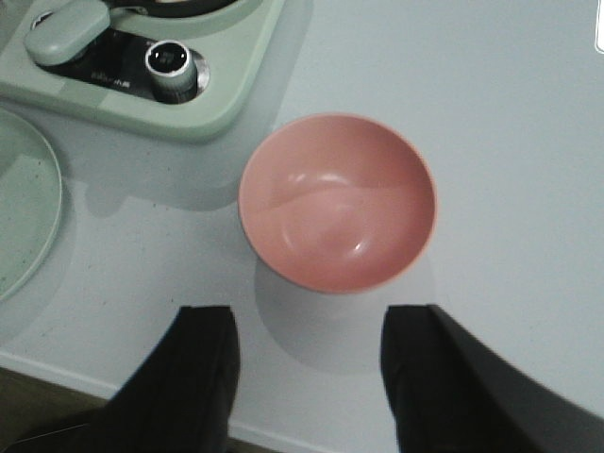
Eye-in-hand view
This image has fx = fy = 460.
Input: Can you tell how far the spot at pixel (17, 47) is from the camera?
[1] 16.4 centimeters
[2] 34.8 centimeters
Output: 2
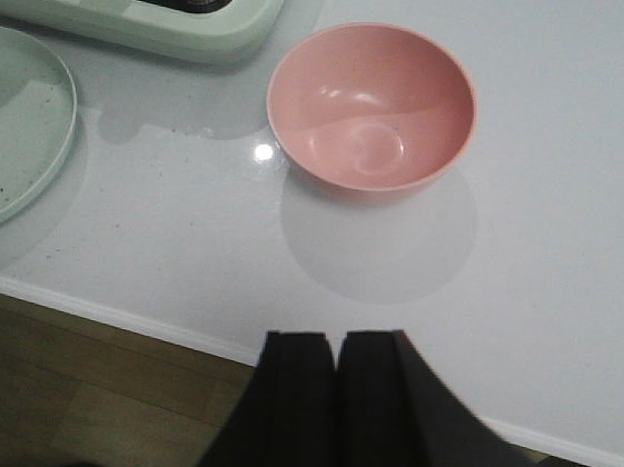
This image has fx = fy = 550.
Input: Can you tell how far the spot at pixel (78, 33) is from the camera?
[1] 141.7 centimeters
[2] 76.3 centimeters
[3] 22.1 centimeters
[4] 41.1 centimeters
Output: 4
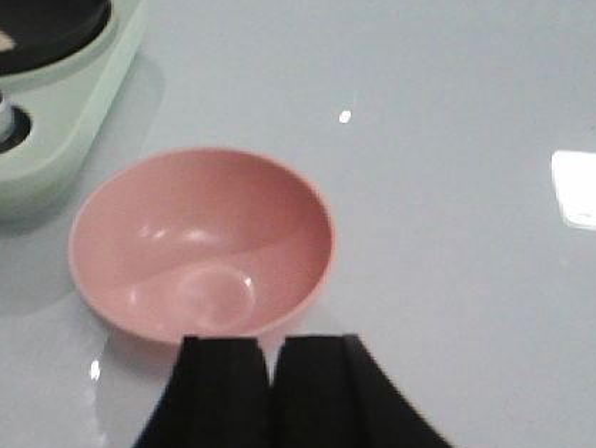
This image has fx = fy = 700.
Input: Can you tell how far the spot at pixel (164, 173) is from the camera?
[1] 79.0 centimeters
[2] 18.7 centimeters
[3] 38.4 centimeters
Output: 3
